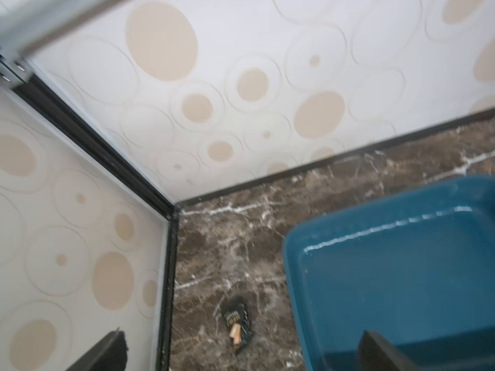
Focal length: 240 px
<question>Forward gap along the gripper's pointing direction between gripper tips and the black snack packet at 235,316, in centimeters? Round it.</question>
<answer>24 cm or so.</answer>
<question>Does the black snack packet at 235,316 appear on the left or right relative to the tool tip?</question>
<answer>From what I can see, left.</answer>
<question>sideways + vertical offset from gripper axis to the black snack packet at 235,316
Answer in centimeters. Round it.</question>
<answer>Move the gripper 1 cm left and 27 cm down.</answer>
